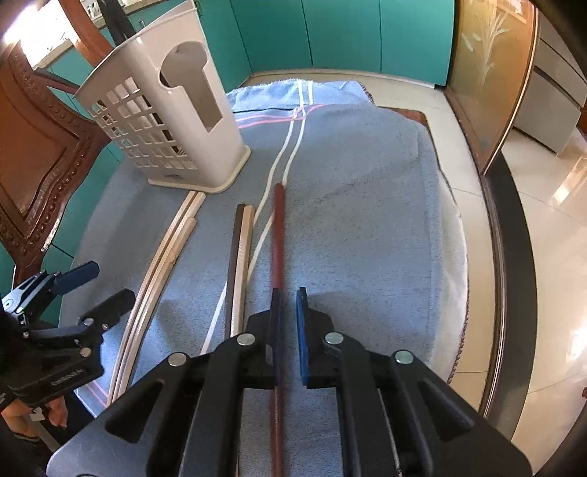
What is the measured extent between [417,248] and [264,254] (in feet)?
0.341

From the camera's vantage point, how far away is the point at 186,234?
179mm

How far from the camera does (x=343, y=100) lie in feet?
0.655

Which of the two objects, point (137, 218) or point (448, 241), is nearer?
point (448, 241)

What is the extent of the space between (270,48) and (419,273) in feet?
5.004

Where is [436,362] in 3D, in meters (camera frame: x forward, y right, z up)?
(0.098, 0.086, -0.074)

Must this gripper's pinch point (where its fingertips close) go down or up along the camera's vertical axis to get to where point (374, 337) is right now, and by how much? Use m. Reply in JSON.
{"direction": "down", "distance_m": 0.020}

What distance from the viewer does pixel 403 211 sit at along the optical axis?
0.467 ft

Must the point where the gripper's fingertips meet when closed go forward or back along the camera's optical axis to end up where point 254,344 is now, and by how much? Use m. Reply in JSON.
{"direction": "back", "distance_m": 0.054}

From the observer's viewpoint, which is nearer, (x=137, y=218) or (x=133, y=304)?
(x=133, y=304)

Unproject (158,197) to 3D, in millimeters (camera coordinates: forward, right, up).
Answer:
(216, -145, 44)

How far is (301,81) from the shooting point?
221 millimetres

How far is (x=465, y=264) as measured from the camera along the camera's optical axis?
0.414 feet

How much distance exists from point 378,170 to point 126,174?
289mm

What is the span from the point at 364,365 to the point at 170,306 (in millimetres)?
149

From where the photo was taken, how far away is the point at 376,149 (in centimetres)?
16.0

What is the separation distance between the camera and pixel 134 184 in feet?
0.764

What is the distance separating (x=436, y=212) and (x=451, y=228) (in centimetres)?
1.9

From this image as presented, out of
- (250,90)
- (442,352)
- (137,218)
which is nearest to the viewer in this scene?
(442,352)

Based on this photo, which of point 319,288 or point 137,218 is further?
point 137,218

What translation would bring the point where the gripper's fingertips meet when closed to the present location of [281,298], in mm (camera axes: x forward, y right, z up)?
(10, -7, -1)

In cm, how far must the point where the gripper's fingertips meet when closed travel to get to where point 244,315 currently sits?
3.6

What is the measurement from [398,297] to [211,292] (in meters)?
0.125

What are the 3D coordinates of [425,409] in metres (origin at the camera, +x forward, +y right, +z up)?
(0.041, 0.038, -0.048)

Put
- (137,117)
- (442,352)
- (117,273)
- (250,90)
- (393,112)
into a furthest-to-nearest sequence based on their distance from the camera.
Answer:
(250,90)
(117,273)
(393,112)
(137,117)
(442,352)

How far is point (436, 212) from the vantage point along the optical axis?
136 millimetres

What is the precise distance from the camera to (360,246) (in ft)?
0.465
